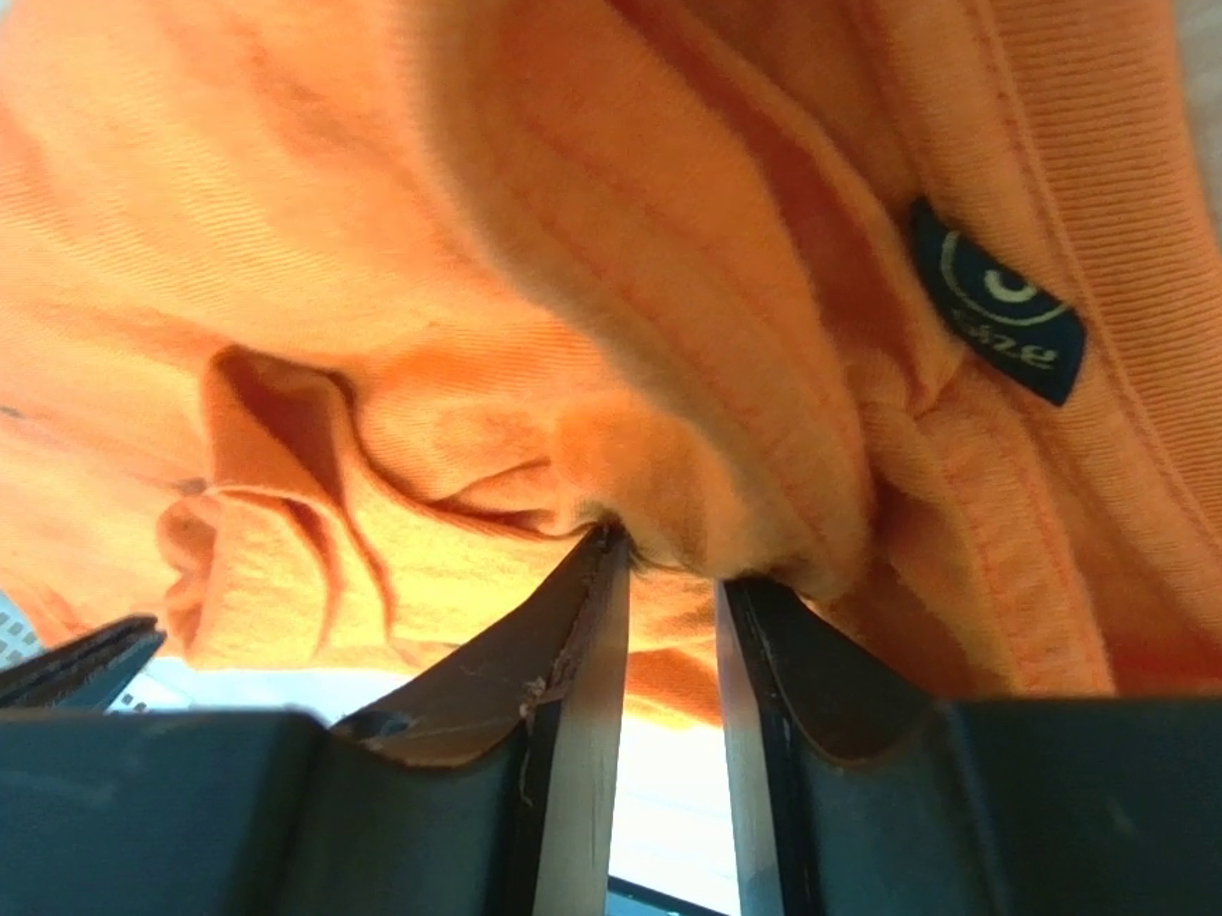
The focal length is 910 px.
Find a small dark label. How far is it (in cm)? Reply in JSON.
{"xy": [1011, 320], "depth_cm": 8.7}
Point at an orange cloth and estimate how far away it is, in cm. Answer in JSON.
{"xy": [422, 282], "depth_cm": 10.6}
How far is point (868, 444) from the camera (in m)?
0.105
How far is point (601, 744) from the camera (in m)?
0.114
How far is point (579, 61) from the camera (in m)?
0.082
